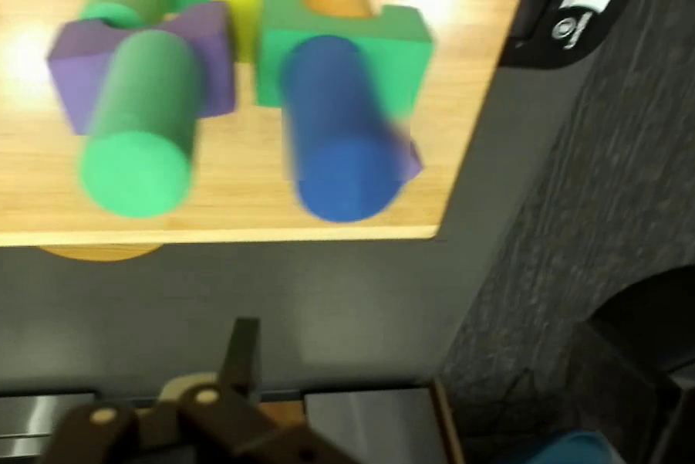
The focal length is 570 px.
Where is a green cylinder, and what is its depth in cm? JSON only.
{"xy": [135, 171], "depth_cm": 18.0}
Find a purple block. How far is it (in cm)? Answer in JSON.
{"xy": [86, 43], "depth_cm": 24.0}
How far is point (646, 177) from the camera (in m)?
1.886
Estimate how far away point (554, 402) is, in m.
2.953
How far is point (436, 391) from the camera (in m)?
2.471
